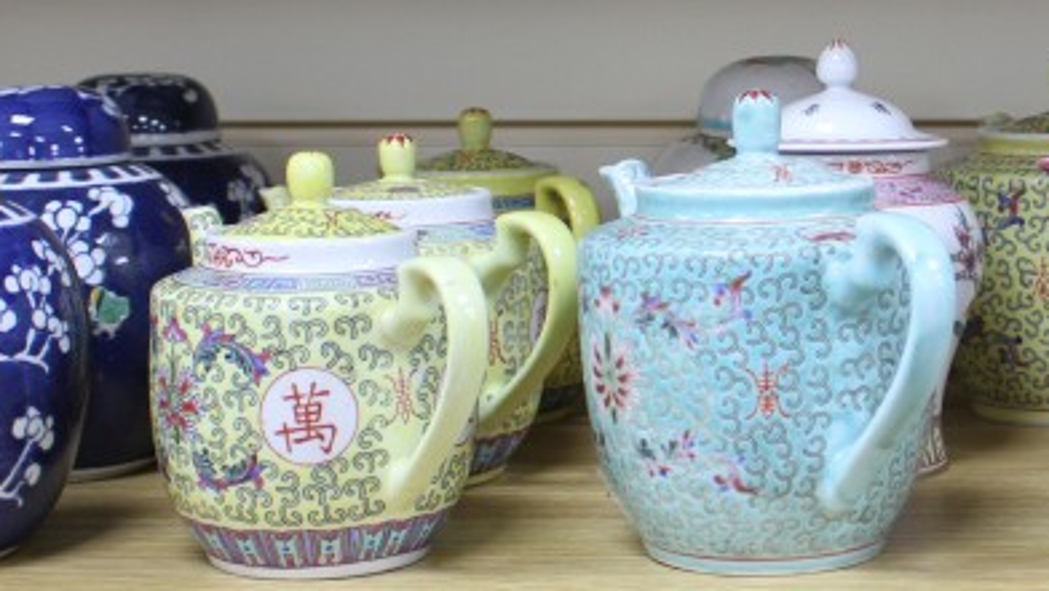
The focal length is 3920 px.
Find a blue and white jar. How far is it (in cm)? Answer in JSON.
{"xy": [97, 244], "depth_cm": 135.6}
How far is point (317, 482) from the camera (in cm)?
120.7
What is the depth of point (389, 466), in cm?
121.5
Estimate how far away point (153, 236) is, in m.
1.370
